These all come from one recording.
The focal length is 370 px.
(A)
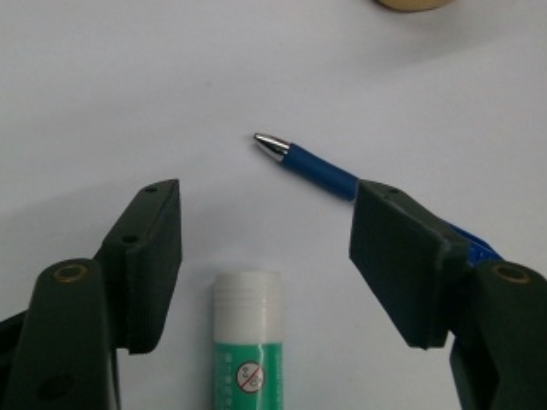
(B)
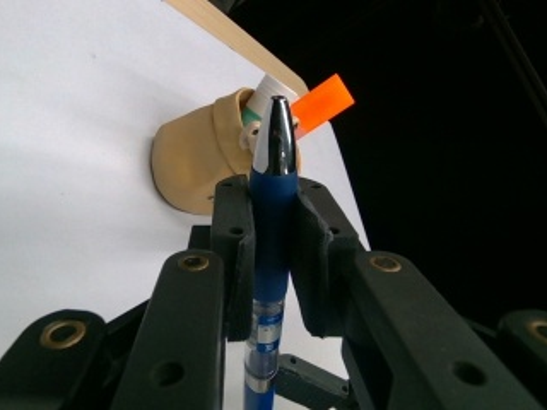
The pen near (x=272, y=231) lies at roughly one hundred one millimetres from the camera.
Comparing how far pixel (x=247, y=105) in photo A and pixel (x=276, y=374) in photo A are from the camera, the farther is pixel (x=247, y=105) in photo A.
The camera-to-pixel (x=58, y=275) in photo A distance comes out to sixty-three millimetres.
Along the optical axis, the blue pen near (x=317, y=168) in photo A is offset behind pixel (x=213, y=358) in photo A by twenty-five millimetres.
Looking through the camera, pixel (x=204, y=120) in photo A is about one hundred sixty-seven millimetres away.
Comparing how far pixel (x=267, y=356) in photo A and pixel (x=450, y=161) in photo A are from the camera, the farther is pixel (x=450, y=161) in photo A.
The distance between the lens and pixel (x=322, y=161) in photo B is five hundred sixty-six millimetres.
